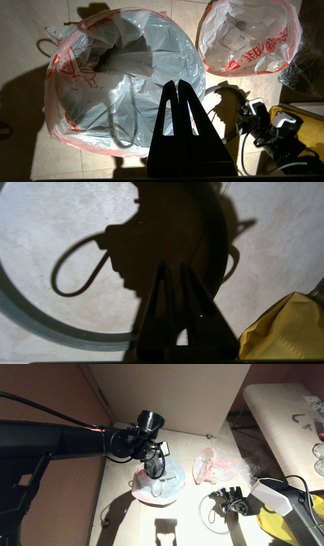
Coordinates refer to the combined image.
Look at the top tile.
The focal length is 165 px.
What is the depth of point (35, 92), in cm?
51.9
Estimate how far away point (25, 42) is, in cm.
48.6
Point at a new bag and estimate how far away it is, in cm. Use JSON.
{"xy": [121, 83], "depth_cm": 34.8}
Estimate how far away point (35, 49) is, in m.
0.49
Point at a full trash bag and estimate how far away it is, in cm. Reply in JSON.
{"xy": [248, 38], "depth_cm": 41.7}
